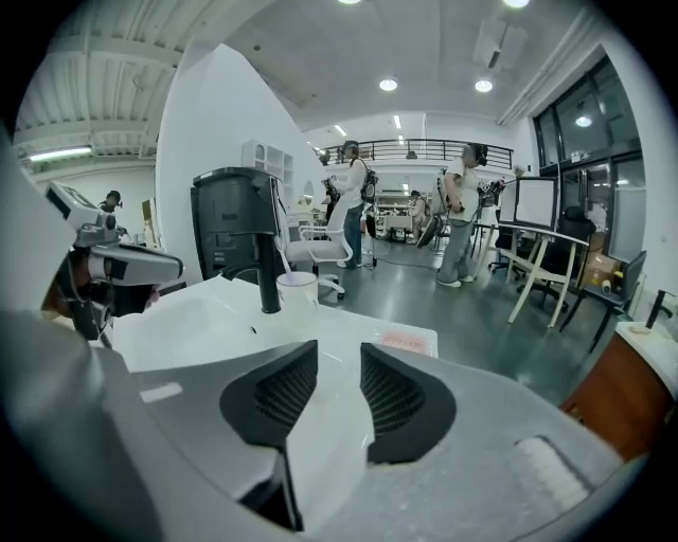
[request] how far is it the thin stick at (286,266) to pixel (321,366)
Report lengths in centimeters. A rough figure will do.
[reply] 20
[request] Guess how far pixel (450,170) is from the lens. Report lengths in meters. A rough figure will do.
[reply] 1.14
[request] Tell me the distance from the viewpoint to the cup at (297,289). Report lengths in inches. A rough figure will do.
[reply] 10
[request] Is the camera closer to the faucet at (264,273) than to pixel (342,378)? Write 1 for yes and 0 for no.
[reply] 0
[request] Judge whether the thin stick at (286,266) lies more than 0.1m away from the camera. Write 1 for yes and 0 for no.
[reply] 1
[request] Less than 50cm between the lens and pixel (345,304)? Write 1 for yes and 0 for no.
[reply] 0
